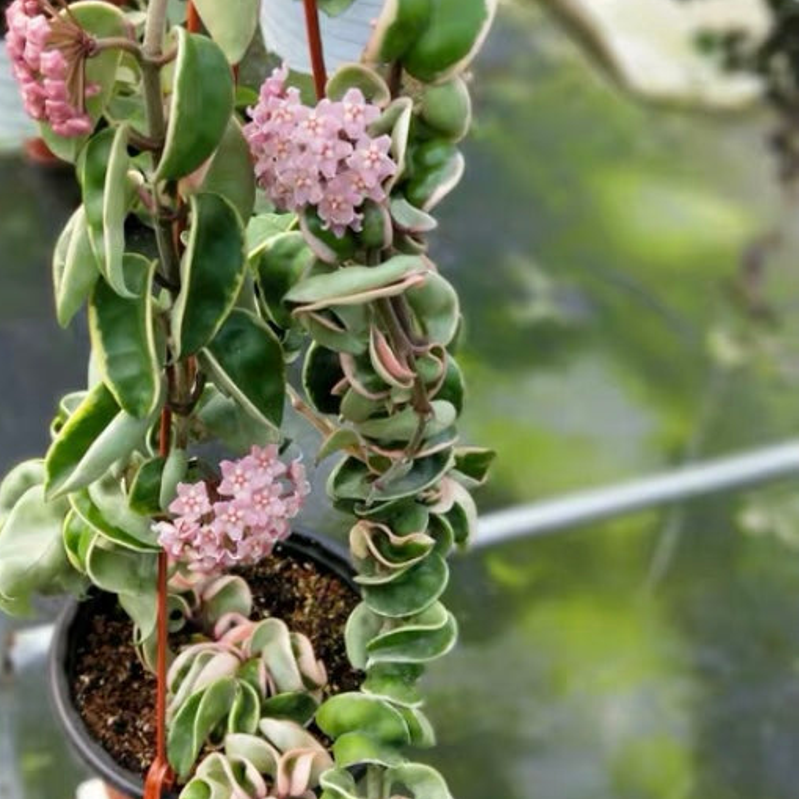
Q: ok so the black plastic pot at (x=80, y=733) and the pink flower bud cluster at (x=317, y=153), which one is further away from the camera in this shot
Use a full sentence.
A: For the black plastic pot at (x=80, y=733) versus the pink flower bud cluster at (x=317, y=153), the deeper object is the black plastic pot.
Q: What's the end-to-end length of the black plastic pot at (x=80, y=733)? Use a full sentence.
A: Lengthwise, the black plastic pot at (x=80, y=733) comes in at around 15.4 centimeters.
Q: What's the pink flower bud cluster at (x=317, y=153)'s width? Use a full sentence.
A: The pink flower bud cluster at (x=317, y=153) is roughly 6.0 centimeters across.
